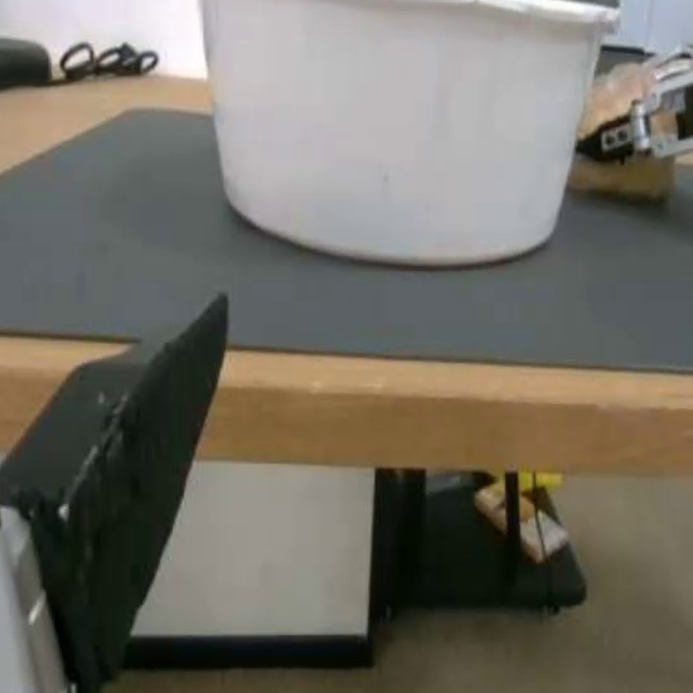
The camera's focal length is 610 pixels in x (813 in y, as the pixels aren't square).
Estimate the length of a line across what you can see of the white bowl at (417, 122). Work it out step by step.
Actual span ≈ 17.8 cm
Opposite edges: (216, 104), (573, 136)
Span in the image = √((573 - 216)² + (136 - 104)²) = 358 px
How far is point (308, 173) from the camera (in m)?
0.28
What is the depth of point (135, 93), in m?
0.64
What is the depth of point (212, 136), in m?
0.48
